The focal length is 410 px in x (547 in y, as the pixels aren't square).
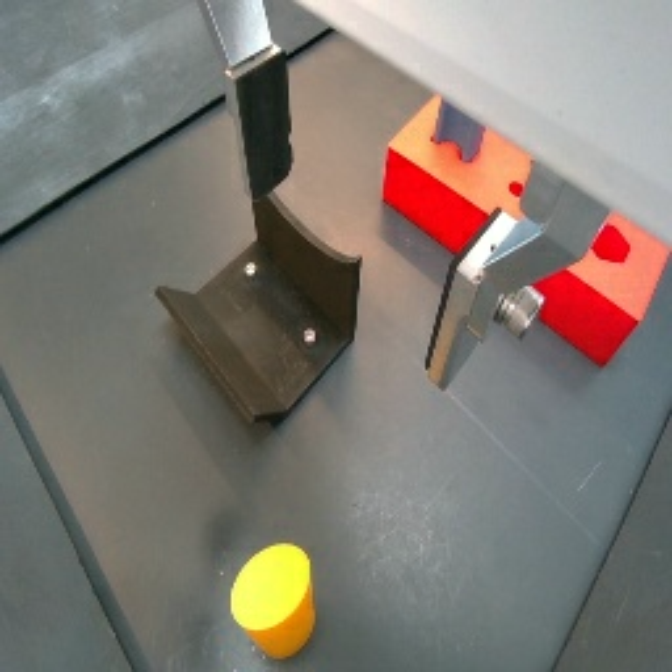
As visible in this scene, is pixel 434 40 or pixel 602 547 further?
pixel 602 547

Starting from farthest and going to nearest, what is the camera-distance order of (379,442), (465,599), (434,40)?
(379,442) > (465,599) > (434,40)

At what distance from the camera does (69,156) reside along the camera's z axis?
1.342 feet

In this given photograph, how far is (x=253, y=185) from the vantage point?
0.171 metres

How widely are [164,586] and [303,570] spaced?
0.455 feet

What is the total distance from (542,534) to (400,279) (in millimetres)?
188

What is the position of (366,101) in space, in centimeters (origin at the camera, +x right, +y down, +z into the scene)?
(4.6, -21.3, 49.4)

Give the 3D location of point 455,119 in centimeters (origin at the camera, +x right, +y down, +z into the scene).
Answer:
(11.4, -14.6, 36.6)

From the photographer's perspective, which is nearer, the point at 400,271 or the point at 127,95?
the point at 400,271

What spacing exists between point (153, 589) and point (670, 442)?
369mm

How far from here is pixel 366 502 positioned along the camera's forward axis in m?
0.287

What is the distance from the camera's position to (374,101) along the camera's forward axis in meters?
0.494

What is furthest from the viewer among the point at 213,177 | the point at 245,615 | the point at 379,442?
the point at 213,177

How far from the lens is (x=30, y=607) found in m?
0.226

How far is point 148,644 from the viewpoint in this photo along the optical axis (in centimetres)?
24.8

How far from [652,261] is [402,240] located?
0.200 meters

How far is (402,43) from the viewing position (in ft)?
0.248

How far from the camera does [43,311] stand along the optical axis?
0.356 meters

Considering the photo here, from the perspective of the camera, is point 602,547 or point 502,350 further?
point 502,350

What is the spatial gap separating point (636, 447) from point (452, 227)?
194 millimetres

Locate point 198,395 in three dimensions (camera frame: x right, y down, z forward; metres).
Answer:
(-0.102, 0.035, 0.322)

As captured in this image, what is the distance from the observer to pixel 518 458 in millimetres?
302

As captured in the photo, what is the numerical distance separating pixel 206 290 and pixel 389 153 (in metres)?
0.193
